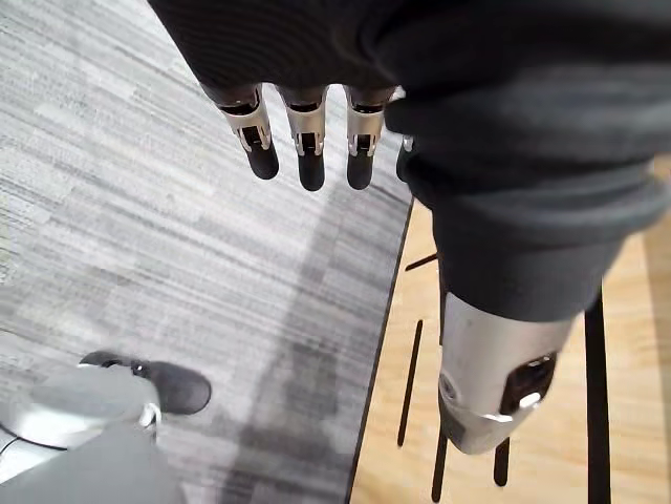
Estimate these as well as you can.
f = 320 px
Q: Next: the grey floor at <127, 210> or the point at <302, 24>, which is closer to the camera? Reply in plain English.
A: The point at <302, 24> is closer.
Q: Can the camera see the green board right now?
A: no
